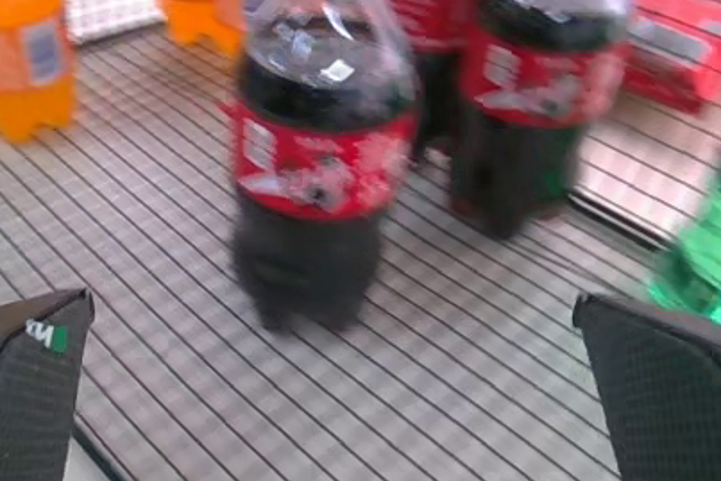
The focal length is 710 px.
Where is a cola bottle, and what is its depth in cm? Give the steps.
Position in the image: (542, 65)
Edge pixels: (475, 20), (624, 59)
Size in the image = √((624 − 475)² + (59 − 20)²) = 154 px
True size ≈ 6.0 cm
Distance = focal length × true size ÷ size in the image = 710 × 6.0 ÷ 154 = 27.7 cm
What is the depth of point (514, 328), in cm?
30.0
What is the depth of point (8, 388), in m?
0.073
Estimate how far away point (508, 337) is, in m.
0.295
